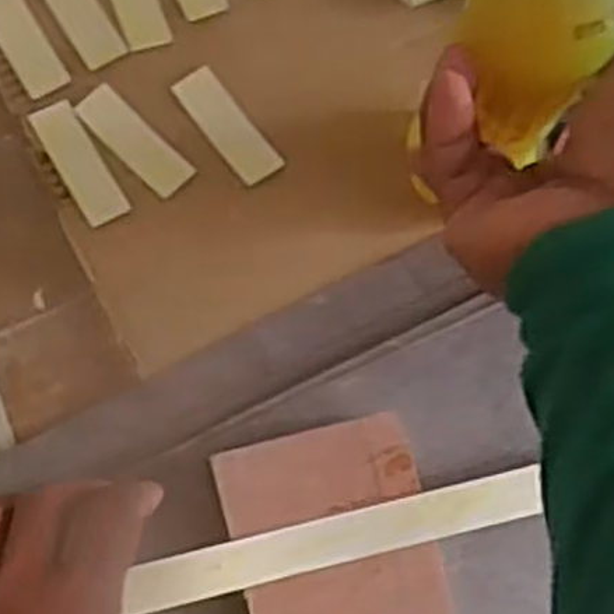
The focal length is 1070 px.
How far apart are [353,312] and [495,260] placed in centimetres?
14.1

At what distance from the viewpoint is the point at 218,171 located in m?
0.564

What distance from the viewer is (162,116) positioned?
0.567 m

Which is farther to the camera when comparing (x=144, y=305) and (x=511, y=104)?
(x=144, y=305)

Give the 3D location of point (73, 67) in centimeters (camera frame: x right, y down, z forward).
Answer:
(-12.2, -12.3, 56.5)

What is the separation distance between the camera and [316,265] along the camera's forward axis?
56.0 cm

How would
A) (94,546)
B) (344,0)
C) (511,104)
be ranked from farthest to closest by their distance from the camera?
1. (344,0)
2. (511,104)
3. (94,546)

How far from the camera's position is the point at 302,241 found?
0.562 m

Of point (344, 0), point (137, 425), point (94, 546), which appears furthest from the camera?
point (344, 0)

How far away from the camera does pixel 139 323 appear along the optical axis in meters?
0.546

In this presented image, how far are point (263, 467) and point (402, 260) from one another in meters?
0.135

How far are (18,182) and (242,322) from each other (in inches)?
5.42

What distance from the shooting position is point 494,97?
1.503 feet

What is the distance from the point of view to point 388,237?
0.564 meters

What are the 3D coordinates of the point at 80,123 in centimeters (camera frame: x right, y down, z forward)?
(-11.7, -9.4, 55.9)

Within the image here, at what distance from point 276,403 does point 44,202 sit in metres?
0.159

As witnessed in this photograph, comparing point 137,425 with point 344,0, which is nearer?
point 137,425

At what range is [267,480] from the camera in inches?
19.63

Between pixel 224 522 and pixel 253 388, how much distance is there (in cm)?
7.3

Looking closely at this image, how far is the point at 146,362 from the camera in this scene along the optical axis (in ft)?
1.784

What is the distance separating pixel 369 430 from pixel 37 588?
18.7 cm

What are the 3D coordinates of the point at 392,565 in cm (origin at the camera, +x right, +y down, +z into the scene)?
(3.9, 11.9, 48.8)
